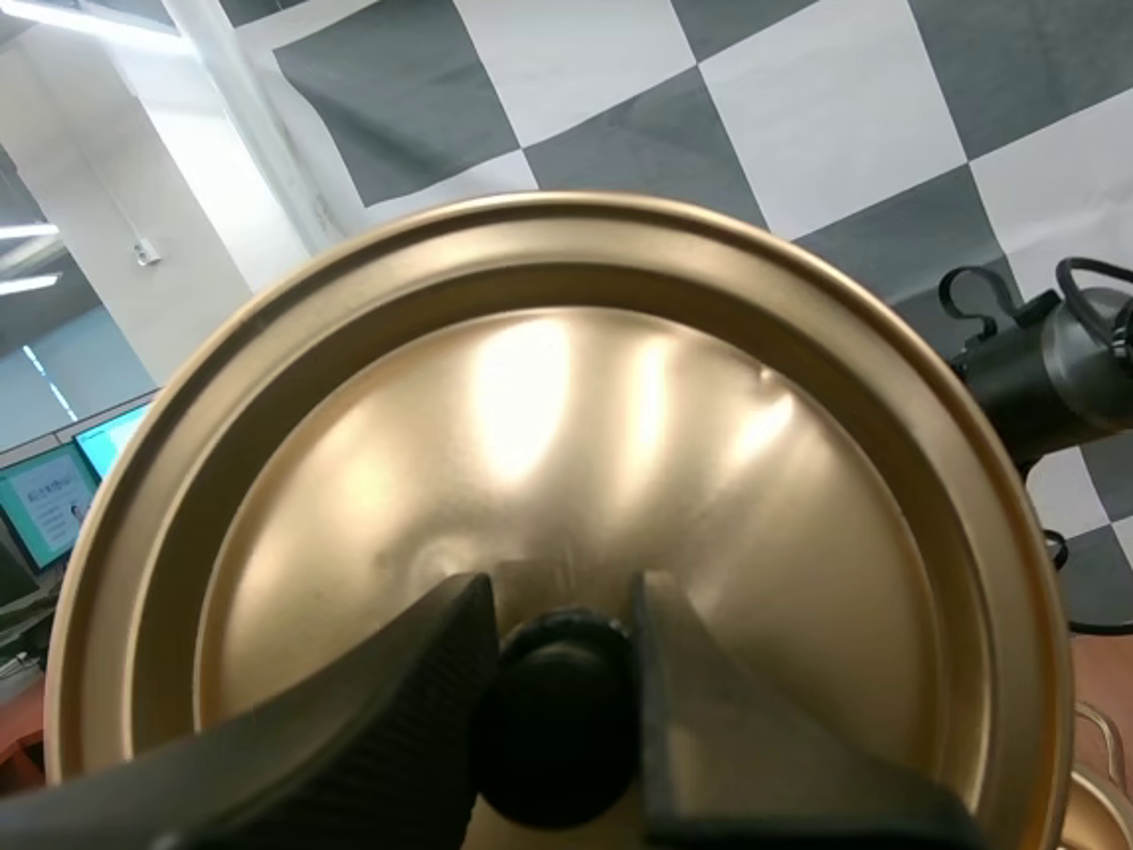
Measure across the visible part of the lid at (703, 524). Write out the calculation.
Physical size ≈ 16.6 cm
Edge pixels: (121, 461), (1046, 562)
Size in pixels = √((1046 − 121)² + (562 − 461)²) = 930 px
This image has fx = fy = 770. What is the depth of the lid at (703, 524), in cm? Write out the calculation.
Distance from the camera = focal length × physical size ÷ size in pixels = 770 × 16.6 ÷ 930 = 13.7 cm
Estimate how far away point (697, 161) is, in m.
0.62
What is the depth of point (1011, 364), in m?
0.34
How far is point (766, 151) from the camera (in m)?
0.61
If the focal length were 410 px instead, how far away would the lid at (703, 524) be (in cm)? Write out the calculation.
Distance from the camera = focal length × physical size ÷ size in pixels = 410 × 16.6 ÷ 930 = 7.3 cm
